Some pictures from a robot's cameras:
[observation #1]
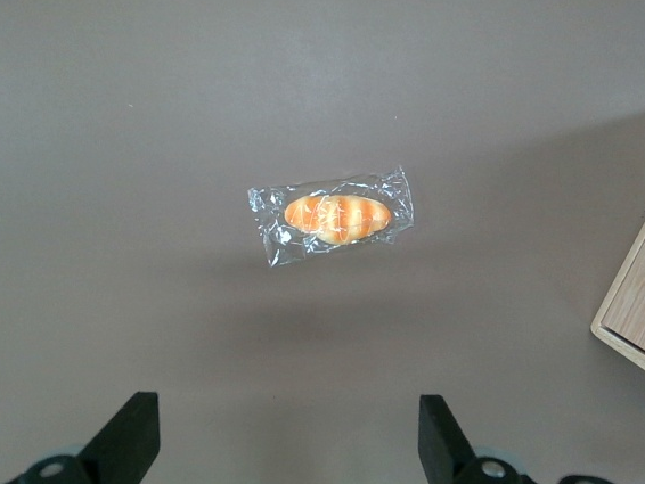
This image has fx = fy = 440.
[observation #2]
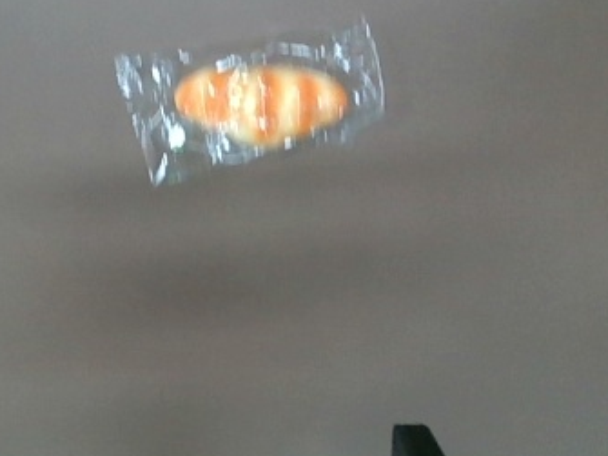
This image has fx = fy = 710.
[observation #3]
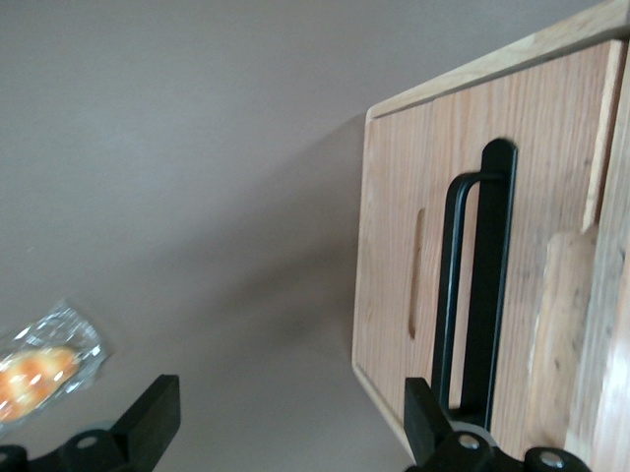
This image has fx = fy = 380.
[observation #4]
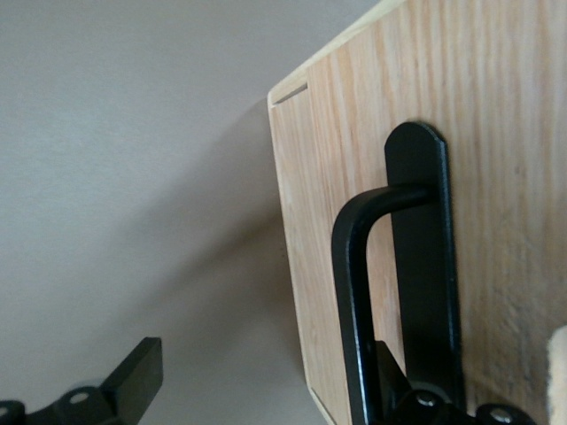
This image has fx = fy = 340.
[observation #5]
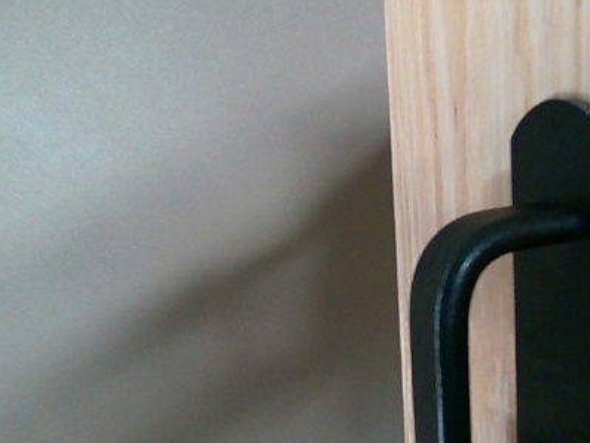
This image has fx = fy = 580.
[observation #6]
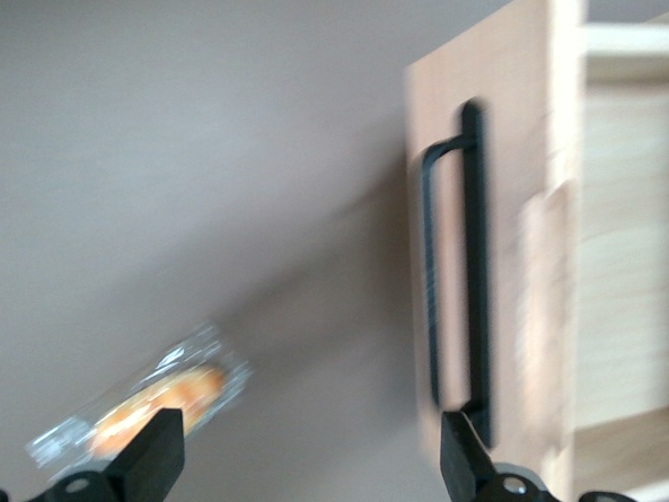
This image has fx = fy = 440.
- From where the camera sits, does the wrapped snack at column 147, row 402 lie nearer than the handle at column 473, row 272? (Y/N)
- N
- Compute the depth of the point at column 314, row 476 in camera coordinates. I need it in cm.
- 49.8 cm
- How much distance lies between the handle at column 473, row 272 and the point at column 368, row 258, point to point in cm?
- 23.5 cm
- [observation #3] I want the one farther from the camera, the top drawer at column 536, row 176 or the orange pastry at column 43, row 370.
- the orange pastry
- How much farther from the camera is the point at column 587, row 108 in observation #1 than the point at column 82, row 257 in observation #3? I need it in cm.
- 14.5 cm
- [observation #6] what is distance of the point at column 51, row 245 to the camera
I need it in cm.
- 40.9 cm
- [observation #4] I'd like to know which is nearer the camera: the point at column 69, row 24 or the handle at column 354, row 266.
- the handle at column 354, row 266
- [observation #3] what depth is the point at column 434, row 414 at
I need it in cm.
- 11.7 cm
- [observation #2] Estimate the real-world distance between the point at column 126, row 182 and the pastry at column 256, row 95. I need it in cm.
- 12.5 cm
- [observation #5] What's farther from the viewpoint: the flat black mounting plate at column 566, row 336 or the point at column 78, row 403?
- the point at column 78, row 403
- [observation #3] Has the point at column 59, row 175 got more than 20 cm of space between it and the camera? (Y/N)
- Y
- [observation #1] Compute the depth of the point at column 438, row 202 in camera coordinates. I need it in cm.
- 56.2 cm
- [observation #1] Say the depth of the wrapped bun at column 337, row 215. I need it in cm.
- 53.7 cm
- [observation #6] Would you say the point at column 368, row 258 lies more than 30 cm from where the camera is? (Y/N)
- Y
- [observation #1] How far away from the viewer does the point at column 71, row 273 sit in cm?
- 57.2 cm
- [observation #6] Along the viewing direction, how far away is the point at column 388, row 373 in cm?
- 50.9 cm
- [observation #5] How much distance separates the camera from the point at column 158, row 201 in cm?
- 32.8 cm
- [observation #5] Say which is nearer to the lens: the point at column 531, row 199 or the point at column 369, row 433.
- the point at column 531, row 199
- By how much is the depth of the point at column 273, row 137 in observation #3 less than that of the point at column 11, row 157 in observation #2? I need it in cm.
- 10.5 cm
